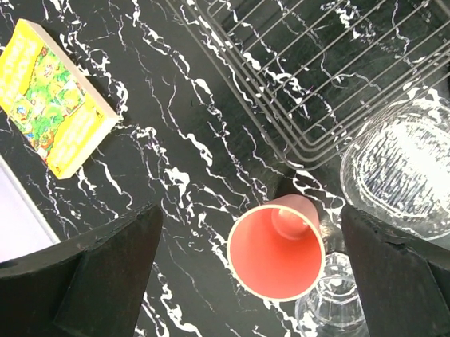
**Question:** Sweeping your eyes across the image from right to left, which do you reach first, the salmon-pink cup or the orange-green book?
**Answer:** the salmon-pink cup

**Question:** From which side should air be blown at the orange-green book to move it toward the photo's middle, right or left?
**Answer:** left

